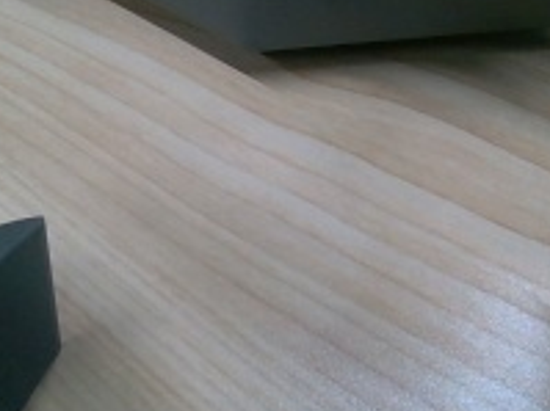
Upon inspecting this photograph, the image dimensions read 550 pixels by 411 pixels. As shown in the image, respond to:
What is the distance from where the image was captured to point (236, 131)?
0.436ft

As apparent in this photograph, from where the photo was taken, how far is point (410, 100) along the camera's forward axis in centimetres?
14.0

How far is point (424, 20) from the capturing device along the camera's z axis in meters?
0.135

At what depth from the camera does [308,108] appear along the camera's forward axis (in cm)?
13.8

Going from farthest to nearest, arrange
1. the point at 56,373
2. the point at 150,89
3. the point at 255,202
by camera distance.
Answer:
the point at 150,89 > the point at 255,202 > the point at 56,373

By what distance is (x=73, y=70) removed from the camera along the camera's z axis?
144mm

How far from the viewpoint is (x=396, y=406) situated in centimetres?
9.6

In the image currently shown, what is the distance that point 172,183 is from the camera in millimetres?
123

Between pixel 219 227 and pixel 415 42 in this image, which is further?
pixel 415 42

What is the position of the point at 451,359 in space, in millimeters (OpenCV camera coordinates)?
(29, 26, 100)

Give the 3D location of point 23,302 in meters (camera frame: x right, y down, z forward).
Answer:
(-0.031, 0.012, 0.075)

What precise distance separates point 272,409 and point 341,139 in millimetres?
61

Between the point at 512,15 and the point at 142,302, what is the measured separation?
0.340 feet

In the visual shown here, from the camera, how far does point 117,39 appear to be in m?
0.153

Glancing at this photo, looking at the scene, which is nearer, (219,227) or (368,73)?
(219,227)

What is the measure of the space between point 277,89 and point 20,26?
7.1 centimetres

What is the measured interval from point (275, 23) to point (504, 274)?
2.70 inches

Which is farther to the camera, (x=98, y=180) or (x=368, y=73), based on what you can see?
(x=368, y=73)

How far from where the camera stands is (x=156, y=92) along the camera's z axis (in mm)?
140

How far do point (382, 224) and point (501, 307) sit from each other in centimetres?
2.6

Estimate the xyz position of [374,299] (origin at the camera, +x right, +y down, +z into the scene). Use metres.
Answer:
(0.018, 0.017, 0.107)

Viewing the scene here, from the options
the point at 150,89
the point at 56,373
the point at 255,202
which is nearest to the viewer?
the point at 56,373
